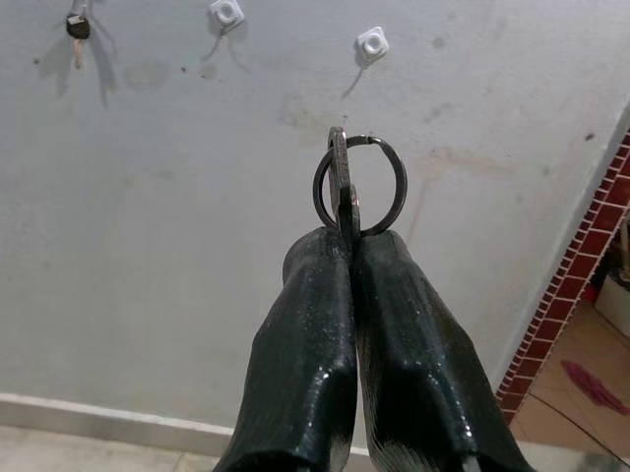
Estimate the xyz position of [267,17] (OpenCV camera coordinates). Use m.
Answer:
(-0.073, -0.329, 0.608)

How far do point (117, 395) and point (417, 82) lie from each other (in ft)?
2.894

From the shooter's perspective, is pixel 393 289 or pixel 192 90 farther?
pixel 192 90

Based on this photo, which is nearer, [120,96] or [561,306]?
[120,96]

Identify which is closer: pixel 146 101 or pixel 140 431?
pixel 146 101

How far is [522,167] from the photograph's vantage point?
70.0cm

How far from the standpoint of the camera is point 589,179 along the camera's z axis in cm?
71.5

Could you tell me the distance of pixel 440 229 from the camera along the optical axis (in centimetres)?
74.5

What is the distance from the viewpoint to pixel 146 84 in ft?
2.099

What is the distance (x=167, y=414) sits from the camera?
88.0cm

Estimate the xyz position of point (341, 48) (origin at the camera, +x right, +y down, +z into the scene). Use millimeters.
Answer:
(43, -289, 626)

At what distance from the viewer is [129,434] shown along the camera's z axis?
0.888 m

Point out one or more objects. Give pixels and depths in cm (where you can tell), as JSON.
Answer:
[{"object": "white wall", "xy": [197, 247]}, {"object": "hanging dark key", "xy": [77, 29], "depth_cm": 60.1}]

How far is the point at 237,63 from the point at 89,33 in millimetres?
232

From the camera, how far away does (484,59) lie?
0.635 m

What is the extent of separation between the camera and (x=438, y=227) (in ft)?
2.439

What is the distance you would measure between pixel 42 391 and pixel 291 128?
0.784m

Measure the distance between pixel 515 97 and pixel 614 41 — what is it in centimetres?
16.5
